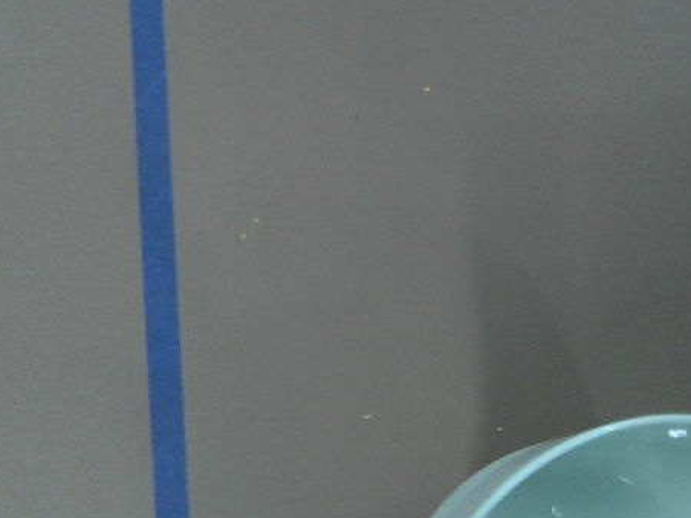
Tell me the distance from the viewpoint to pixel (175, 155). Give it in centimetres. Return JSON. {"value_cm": 21.9}
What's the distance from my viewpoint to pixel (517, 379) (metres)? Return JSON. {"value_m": 0.216}
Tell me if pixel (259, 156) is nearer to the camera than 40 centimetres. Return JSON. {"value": true}
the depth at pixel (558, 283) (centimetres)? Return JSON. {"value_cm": 21.9}
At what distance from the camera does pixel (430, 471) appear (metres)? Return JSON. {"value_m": 0.214}
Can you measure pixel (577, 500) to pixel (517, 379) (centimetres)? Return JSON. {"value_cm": 3.9}
